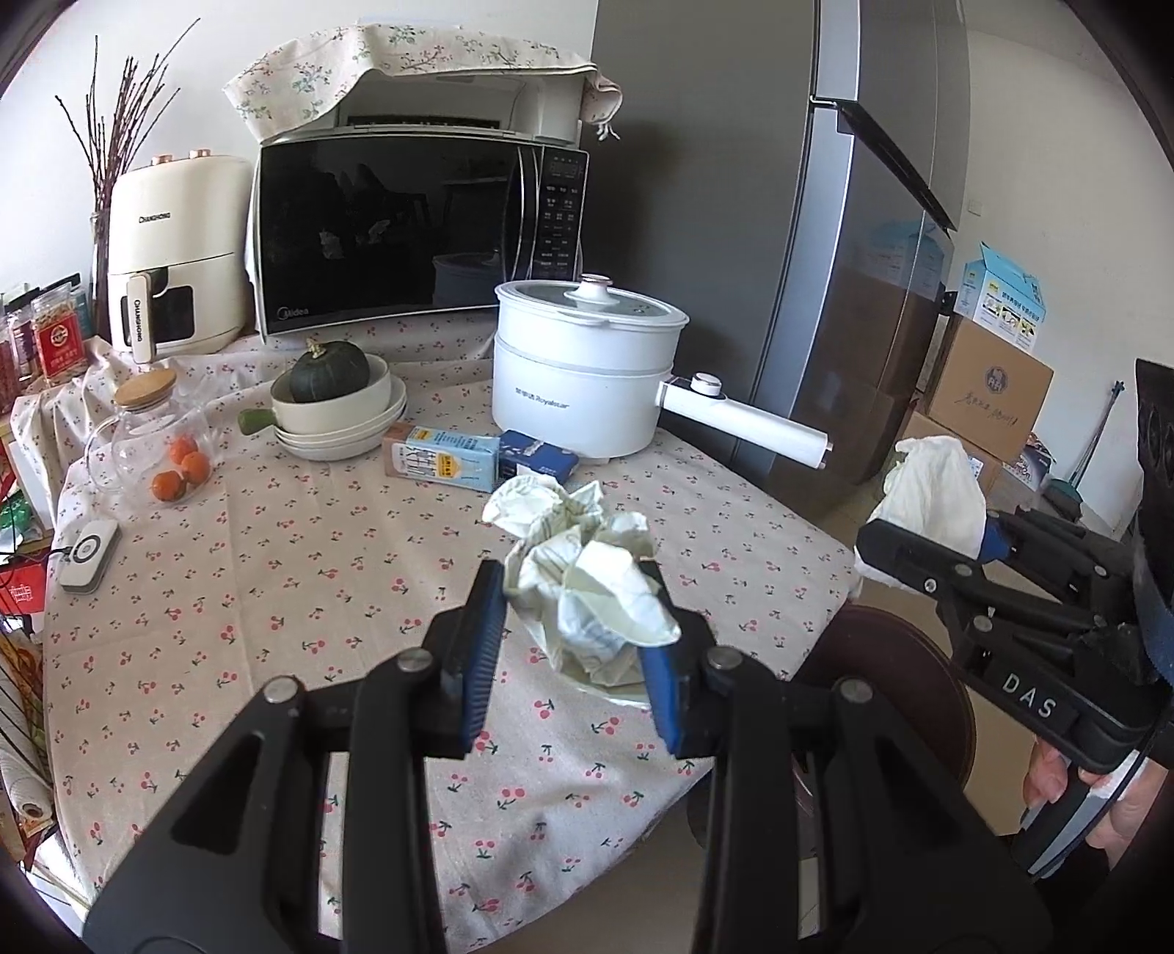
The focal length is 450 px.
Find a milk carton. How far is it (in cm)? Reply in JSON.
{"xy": [440, 458], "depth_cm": 42.9}
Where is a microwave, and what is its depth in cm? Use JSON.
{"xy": [419, 227], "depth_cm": 49.3}
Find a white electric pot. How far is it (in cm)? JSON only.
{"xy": [587, 374], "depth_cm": 46.1}
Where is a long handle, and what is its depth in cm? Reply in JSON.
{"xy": [749, 425], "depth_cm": 46.8}
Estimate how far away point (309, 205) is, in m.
0.397
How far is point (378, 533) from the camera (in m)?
0.383
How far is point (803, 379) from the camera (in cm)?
54.5
